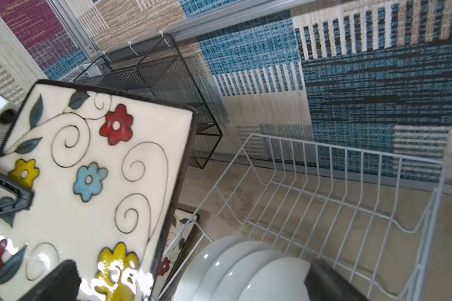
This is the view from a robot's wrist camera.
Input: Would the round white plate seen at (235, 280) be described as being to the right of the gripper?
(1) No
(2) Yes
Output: (2) Yes
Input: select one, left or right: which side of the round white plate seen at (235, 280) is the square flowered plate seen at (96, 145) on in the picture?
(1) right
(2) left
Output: (2) left
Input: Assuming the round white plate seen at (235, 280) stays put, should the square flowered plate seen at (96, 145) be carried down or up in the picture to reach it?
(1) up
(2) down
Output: (2) down
